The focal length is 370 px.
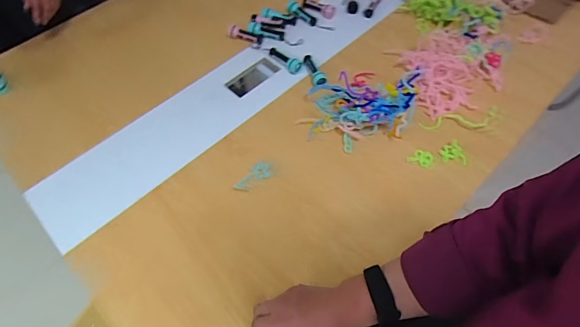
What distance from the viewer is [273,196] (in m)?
0.806

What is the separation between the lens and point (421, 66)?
0.994m

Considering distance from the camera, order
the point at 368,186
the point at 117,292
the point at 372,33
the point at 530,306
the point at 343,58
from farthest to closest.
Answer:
the point at 372,33
the point at 343,58
the point at 368,186
the point at 117,292
the point at 530,306

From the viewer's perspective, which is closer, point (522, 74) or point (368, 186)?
point (368, 186)

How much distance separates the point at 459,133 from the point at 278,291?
22.16 inches

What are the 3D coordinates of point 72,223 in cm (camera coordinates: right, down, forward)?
(-50.0, 13.7, 85.4)

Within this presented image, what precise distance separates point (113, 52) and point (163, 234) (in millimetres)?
785

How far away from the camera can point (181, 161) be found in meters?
0.972

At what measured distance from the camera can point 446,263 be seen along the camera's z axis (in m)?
0.418

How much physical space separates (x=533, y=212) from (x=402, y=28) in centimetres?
94.8

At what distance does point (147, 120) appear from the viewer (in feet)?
2.966

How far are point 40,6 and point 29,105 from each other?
25.8cm

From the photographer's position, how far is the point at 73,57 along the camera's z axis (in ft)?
3.877

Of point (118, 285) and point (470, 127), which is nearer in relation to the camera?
point (118, 285)

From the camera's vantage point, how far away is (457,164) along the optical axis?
829mm

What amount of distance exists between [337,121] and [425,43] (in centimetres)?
44.3

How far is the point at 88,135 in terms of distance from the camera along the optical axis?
1014 mm

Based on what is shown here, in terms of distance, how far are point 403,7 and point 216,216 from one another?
0.871m

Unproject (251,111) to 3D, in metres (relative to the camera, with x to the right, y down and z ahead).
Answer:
(-0.102, -0.137, 0.990)

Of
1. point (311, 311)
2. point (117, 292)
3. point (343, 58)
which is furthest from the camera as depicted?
point (343, 58)

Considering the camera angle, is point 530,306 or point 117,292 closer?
point 530,306

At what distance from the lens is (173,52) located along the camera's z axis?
1348mm

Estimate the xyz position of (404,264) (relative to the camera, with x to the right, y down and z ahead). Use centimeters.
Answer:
(13.9, 12.2, 45.1)
